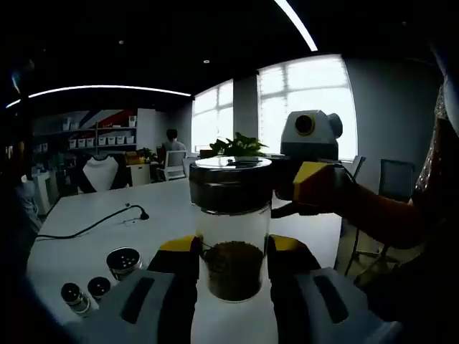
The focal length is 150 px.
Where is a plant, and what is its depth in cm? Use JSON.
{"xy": [242, 146], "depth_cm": 97.5}
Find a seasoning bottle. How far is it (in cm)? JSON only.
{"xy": [230, 186], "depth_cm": 7.5}
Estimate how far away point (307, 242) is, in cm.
35.9
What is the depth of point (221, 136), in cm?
347.8
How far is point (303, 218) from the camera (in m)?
0.514
